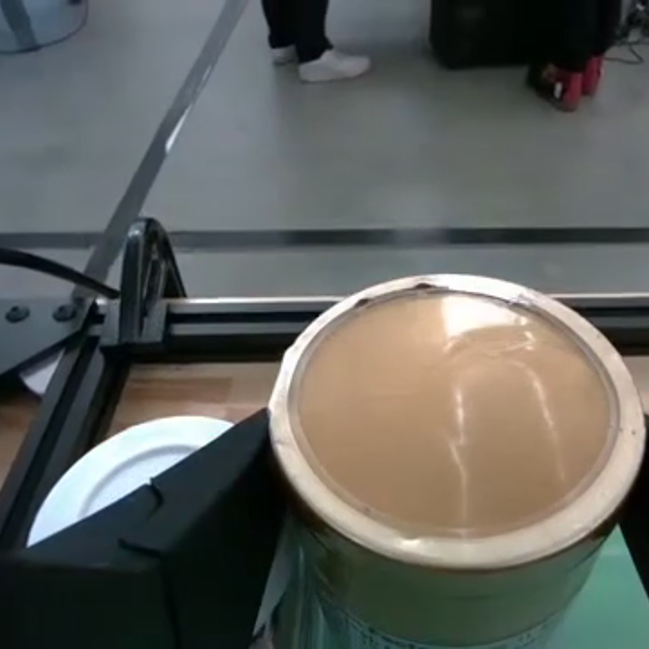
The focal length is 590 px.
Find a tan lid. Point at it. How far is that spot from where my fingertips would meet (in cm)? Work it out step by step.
Where the fingertips would meet: at (450, 432), depth ≈ 11.0 cm
Tan lid: at (444, 424), depth ≈ 8.9 cm
Forward = object depth − fingertip depth = 8.9 − 11.0 = -2.1 cm
Right of the fingertips ≈ -0.3 cm
Down from the fingertips ≈ -0.5 cm
Straight-line distance = √(forward² + right² + down²) = √((-2.1)² + (-0.3)² + (-0.5)²) = 2.2 cm
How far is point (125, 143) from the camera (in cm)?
191.5
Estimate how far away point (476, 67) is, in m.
2.279
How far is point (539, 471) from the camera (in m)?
0.083
